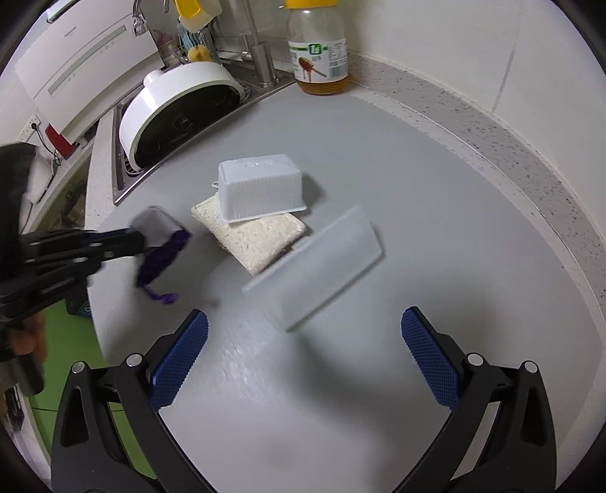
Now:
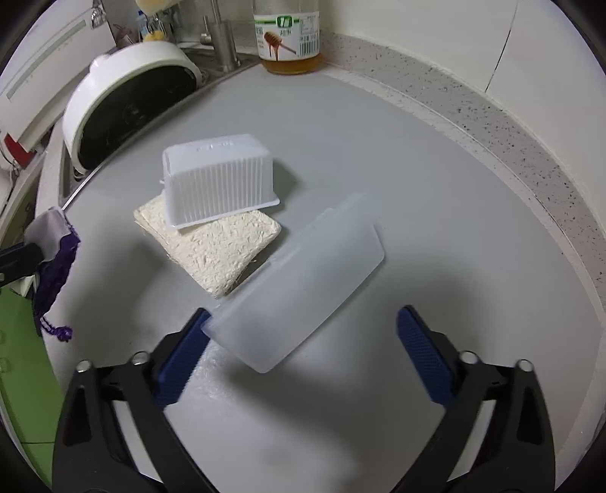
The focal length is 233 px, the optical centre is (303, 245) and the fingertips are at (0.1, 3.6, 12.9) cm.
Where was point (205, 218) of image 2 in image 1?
[250, 216]
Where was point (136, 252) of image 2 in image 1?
[192, 239]
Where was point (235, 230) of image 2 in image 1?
[270, 227]
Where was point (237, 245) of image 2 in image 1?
[271, 238]
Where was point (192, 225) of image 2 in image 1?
[239, 221]
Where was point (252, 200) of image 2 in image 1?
[285, 205]
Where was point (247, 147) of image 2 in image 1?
[283, 165]
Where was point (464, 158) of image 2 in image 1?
[470, 174]
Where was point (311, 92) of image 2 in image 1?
[339, 113]
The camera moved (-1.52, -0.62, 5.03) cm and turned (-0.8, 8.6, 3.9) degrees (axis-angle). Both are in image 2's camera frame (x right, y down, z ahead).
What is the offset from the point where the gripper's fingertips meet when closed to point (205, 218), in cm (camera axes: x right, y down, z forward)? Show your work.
In image 1: (250, 216)
Lens distortion: small
Without the rotation = (250, 216) rotated by (0.8, -8.6, -3.9) degrees = (209, 216)
Shift in x = 209 − 205 = 4 px, too small to triangulate
Depth ≈ 13.6 cm
Right of the camera ≈ -6.1 cm
Down from the camera ≈ -1.7 cm
Offset = (right, down, depth) − fingertips = (-6.1, -1.7, 13.6) − (0.1, 3.6, 12.9) = (-6.2, -5.3, 0.7) cm
Would the fingertips close on that exact spot? no
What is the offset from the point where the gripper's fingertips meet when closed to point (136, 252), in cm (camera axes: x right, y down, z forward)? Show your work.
In image 1: (192, 239)
Lens distortion: too large to triangulate
Depth ≈ 15.9 cm
Right of the camera ≈ -14.0 cm
Down from the camera ≈ 0.6 cm
Offset = (right, down, depth) − fingertips = (-14.0, 0.6, 15.9) − (0.1, 3.6, 12.9) = (-14.1, -3.0, 3.0) cm
Would the fingertips close on that exact spot? no
